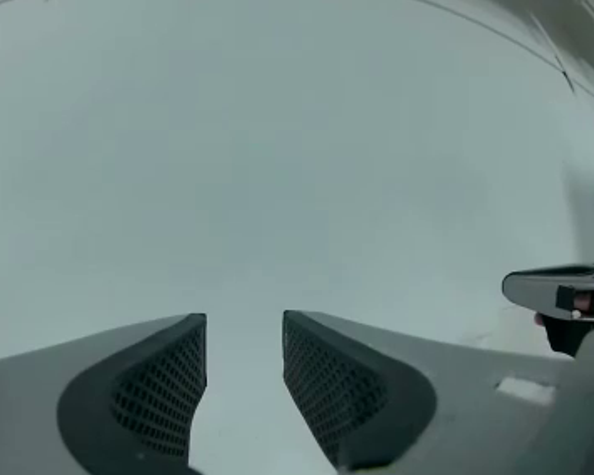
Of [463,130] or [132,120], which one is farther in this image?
[463,130]

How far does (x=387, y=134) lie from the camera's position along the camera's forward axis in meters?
0.531

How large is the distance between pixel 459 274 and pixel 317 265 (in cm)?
32.8

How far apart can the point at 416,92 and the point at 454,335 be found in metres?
0.581

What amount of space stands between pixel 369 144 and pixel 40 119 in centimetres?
75.0

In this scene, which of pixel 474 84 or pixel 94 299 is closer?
pixel 94 299

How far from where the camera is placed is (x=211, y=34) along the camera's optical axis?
0.461 m

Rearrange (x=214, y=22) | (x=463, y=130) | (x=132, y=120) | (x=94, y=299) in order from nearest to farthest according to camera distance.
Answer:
(x=94, y=299) < (x=132, y=120) < (x=214, y=22) < (x=463, y=130)

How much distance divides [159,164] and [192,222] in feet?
0.433

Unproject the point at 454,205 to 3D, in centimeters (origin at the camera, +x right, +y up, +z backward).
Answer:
(36.4, 6.0, -55.1)

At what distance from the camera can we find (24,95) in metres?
0.328

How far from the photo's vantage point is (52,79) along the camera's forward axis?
35.1cm

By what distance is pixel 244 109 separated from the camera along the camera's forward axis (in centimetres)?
45.8

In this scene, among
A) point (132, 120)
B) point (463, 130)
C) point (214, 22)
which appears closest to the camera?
point (132, 120)

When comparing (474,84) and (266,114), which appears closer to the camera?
(266,114)

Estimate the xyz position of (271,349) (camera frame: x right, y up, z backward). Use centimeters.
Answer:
(-3.9, -19.1, -42.5)

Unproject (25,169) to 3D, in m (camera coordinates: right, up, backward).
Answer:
(-0.561, 0.115, -0.330)

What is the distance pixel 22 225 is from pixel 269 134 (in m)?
0.543

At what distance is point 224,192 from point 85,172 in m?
0.283

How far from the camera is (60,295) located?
1.114 feet

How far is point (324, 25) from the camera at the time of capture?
0.541m

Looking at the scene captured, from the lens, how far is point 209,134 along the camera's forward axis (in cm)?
43.6

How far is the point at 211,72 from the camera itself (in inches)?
17.73
